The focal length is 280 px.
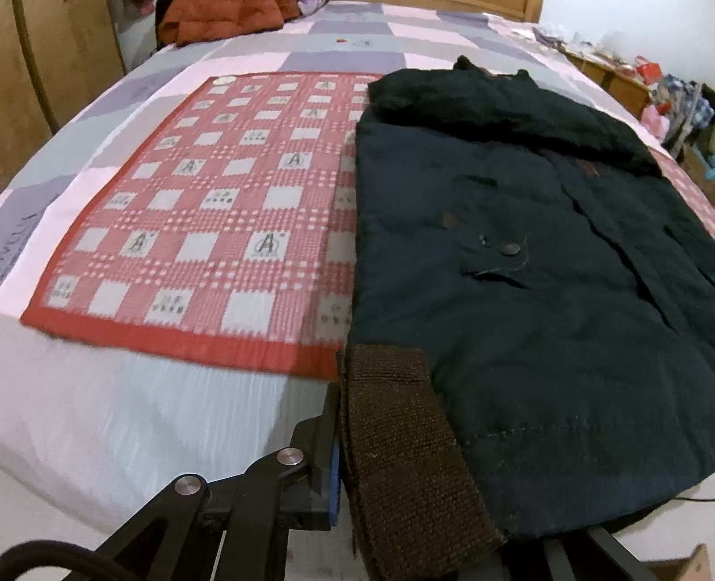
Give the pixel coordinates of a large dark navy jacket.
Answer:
(513,313)

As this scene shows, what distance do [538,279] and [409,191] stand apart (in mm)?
126

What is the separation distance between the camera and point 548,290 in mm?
183

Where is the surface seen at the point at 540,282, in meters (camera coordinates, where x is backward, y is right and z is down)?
(-0.187, 0.139, -0.010)

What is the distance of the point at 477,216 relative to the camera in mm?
221

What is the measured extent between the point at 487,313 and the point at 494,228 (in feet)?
0.293

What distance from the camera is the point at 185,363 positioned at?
190 millimetres

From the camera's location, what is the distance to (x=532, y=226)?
216 millimetres

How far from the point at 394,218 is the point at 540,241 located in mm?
131

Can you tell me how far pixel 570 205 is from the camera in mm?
234

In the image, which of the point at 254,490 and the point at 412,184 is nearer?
the point at 254,490

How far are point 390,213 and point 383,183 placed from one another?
39 millimetres

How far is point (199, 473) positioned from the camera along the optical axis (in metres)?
0.151

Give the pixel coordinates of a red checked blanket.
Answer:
(201,214)

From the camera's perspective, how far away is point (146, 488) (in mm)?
138

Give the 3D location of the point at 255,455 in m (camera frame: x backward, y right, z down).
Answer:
(-0.163, -0.070, 0.108)

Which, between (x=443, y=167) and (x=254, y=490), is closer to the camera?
(x=254, y=490)

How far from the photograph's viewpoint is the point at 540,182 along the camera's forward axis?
24.8 centimetres

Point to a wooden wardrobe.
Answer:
[45, 67]

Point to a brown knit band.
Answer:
(402,447)
